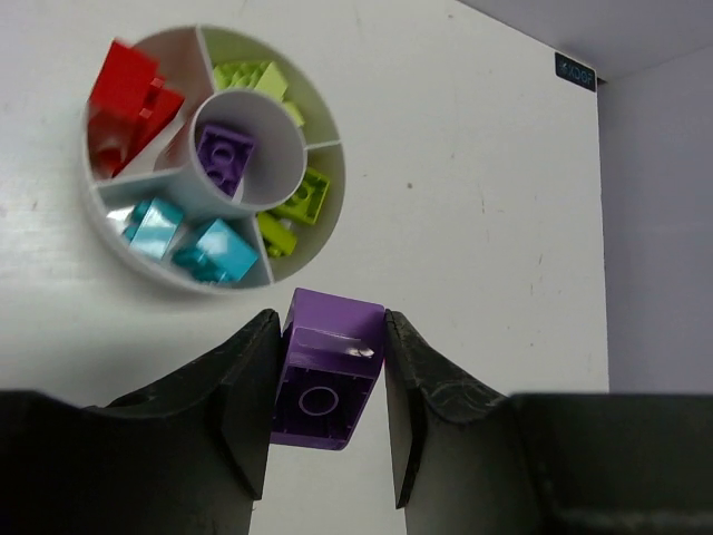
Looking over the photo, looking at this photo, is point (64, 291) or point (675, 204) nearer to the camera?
point (64, 291)

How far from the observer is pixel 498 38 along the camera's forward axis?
526mm

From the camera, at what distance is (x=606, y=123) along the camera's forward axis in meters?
0.702

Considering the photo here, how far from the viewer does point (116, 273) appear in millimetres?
293

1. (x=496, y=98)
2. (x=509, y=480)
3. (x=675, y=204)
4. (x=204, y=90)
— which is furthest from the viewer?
(x=675, y=204)

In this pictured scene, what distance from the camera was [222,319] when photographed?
332 mm

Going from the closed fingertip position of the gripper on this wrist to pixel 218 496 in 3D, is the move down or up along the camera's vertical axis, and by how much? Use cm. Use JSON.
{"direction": "down", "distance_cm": 2.3}

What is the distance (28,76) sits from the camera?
10.56 inches

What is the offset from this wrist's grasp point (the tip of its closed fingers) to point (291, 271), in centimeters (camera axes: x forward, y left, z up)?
(11.6, 2.9, 1.7)

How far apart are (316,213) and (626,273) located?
0.609 meters

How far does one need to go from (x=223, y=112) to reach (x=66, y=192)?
4.97 inches

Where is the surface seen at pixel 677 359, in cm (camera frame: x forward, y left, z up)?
(62.8, -47.9, -12.7)

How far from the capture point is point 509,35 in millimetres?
538

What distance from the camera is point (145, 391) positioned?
0.264ft

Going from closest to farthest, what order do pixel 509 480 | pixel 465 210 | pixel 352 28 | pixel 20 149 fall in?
pixel 509 480
pixel 20 149
pixel 352 28
pixel 465 210

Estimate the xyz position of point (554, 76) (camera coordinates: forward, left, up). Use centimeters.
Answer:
(59.3, -28.2, 26.7)

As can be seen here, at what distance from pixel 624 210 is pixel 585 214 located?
110 millimetres

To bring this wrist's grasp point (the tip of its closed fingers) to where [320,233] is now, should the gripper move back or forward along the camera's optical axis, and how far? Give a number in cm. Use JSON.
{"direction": "forward", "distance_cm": 13.2}

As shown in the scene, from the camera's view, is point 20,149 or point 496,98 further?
point 496,98

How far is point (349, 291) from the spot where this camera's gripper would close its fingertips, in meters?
0.247

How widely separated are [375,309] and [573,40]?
610 millimetres

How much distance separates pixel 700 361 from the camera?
1.992 feet

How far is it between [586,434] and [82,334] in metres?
0.314

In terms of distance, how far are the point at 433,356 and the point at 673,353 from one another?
0.708 metres

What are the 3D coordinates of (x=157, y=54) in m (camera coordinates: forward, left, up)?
(0.233, 0.103, 0.117)

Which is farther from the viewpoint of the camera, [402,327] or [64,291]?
[64,291]

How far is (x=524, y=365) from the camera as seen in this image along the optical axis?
536 mm
